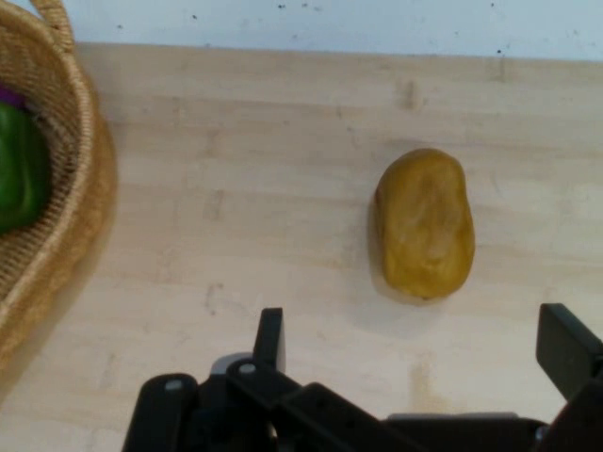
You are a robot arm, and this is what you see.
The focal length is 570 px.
the potato grasp width (inches): 2.3
approx. length of the potato (inches): 3.7
the potato seen at [424, 222]–the pepper seen at [20, 178] distance (inches): 10.6
the potato observed depth (inches): 13.3
